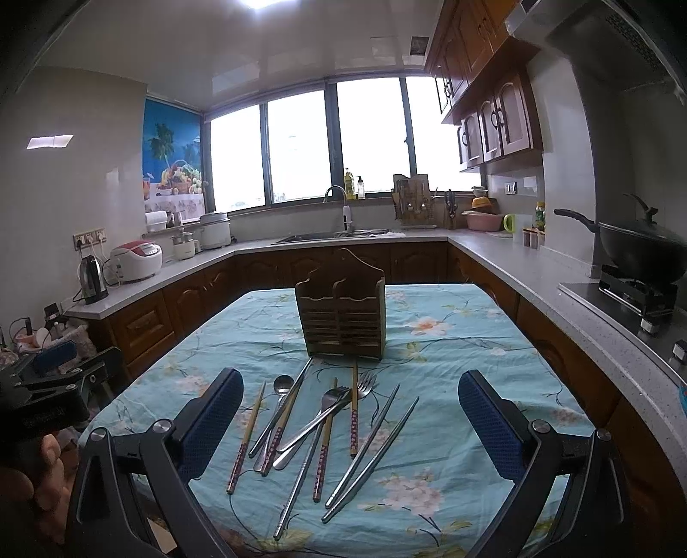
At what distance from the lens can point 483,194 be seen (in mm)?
1732

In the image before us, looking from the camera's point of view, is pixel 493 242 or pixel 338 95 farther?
pixel 338 95

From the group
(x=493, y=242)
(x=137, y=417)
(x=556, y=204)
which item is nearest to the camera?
(x=137, y=417)

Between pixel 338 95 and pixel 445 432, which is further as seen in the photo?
pixel 338 95

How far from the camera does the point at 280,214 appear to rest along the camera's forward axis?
6.610 feet

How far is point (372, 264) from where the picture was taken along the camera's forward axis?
1506 millimetres

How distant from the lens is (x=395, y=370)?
0.391m

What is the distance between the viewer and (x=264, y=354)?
1.515ft

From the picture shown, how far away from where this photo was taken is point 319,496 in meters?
0.195

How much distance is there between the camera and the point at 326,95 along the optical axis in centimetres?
170.0

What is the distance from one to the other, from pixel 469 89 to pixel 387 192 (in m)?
1.045

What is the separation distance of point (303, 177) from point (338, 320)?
1.891 m

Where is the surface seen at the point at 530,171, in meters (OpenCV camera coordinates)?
(1.032, -0.694, 1.110)

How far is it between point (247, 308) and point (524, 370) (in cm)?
67.3

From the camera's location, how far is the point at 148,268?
3.461 ft

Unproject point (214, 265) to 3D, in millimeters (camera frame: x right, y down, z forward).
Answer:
(-787, -166, 1415)

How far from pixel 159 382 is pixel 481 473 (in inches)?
19.94

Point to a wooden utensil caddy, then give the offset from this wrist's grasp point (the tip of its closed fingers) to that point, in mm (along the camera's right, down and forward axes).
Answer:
(341, 320), offset (-11, 6, 292)
